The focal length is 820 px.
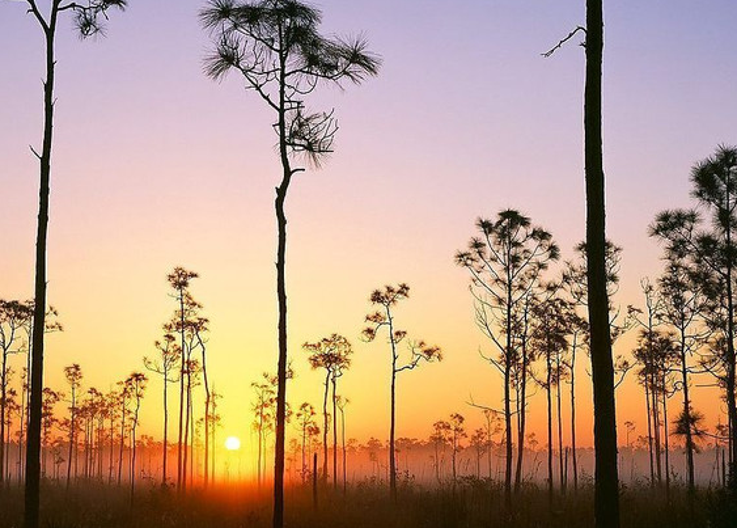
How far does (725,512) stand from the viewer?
1480cm

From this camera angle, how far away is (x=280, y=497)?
14.1 m

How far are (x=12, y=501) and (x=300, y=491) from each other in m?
11.9

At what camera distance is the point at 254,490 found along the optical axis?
4787 centimetres

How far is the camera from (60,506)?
2755 centimetres

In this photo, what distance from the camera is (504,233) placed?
1264 inches

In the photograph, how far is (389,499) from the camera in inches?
1173

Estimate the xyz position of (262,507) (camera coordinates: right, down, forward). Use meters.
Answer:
(-3.35, 7.68, 26.34)

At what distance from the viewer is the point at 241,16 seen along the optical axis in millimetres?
15454

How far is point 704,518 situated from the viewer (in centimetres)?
1619

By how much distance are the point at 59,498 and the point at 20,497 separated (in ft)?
6.21

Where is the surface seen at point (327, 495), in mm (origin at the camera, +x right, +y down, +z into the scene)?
(-1580, 8991, 32404)

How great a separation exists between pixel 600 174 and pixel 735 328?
672 inches

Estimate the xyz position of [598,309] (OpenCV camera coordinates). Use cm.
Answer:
(313, 62, 1126)

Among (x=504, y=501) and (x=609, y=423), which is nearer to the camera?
(x=609, y=423)

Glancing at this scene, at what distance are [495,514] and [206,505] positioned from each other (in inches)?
495

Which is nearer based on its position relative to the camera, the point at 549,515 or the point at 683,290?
the point at 549,515

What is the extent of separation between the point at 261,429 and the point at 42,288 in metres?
63.2

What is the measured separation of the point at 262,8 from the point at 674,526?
501 inches

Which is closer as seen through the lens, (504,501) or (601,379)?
(601,379)

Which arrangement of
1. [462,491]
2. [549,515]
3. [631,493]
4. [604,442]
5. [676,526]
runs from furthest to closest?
[631,493] > [462,491] > [549,515] > [676,526] > [604,442]

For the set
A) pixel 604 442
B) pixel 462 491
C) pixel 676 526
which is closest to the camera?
pixel 604 442

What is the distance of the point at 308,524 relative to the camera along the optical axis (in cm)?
1990
